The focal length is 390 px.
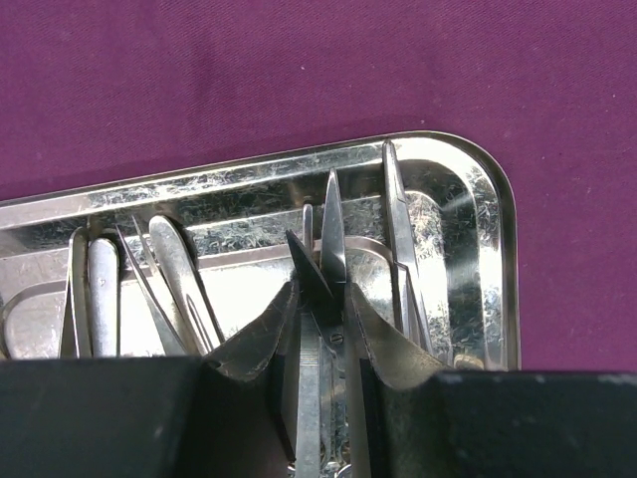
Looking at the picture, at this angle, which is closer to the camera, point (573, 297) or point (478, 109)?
point (478, 109)

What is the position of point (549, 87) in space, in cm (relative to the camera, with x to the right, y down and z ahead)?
(7.5, -5.3, 13.1)

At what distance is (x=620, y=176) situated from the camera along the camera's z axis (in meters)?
0.139

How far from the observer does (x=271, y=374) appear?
6.7cm

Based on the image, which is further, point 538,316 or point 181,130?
point 538,316

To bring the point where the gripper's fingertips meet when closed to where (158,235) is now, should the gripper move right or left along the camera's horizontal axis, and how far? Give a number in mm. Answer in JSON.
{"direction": "left", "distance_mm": 62}

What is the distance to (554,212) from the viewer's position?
5.65 inches

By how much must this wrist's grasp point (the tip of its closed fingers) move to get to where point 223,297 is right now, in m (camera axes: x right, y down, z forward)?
(-0.039, 0.003, 0.006)

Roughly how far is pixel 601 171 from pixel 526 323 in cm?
6.3

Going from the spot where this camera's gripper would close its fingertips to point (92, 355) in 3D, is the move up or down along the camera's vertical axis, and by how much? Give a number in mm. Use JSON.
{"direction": "down", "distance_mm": 28}

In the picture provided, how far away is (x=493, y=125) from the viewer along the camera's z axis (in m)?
0.134

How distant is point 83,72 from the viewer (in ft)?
0.427

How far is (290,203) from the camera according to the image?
14.3cm

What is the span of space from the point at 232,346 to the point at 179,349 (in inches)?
3.40

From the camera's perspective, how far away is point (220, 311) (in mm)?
157

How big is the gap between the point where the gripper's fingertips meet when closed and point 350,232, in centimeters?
2.5

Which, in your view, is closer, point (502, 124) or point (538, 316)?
point (502, 124)

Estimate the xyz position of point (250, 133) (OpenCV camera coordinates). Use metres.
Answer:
(-0.026, -0.039, 0.136)

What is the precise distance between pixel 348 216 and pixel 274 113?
0.045 m

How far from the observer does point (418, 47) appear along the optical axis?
12.7 centimetres

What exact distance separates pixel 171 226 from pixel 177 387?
0.406 feet

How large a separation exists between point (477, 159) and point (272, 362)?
10.3cm

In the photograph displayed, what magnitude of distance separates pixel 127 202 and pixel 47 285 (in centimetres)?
5.1

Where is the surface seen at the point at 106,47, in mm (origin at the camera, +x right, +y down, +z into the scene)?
(-73, -65, 128)

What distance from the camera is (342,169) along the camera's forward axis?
0.138 meters
